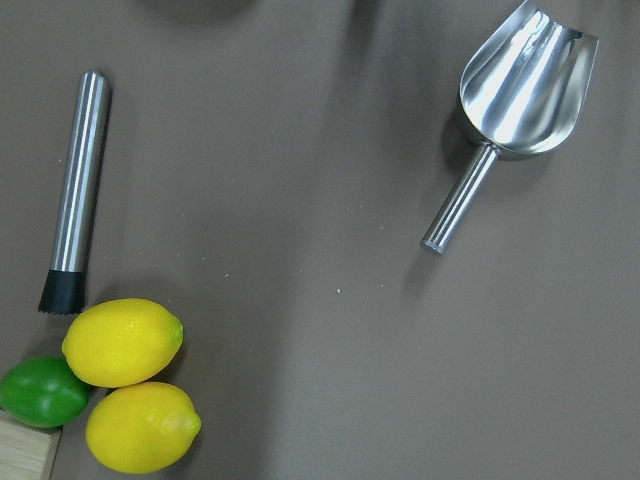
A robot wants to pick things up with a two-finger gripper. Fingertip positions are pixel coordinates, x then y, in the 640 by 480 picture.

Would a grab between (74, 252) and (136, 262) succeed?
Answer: No

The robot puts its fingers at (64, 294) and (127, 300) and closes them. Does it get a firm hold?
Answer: No

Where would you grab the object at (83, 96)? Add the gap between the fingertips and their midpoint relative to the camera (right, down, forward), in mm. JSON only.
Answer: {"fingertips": [[58, 190], [110, 195]], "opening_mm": 46, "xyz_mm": [-204, -39, 399]}

